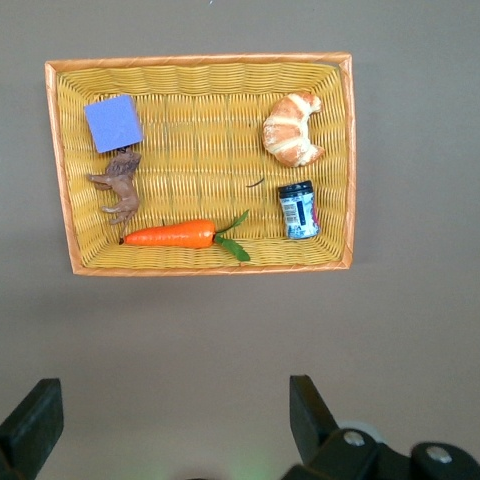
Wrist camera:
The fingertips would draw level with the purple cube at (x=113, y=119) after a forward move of 14 in.
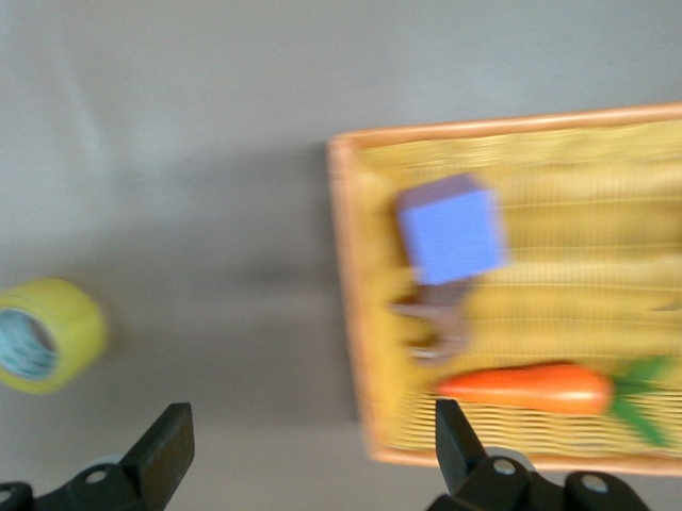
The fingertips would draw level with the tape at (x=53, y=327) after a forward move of 9 in.
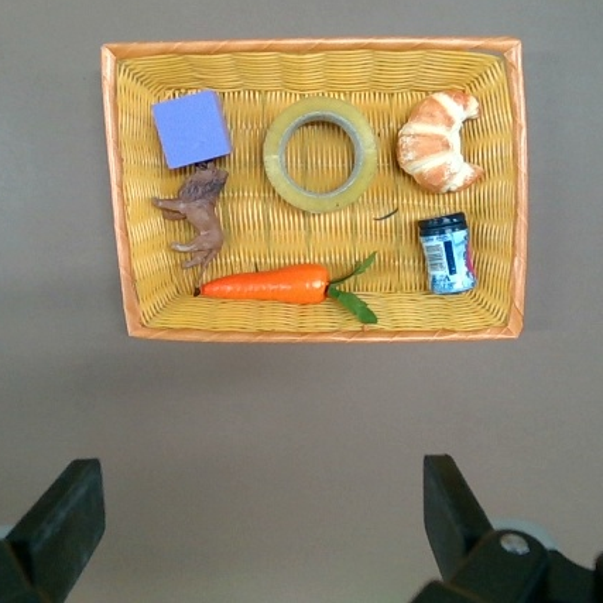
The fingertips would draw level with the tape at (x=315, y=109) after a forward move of 15 in.
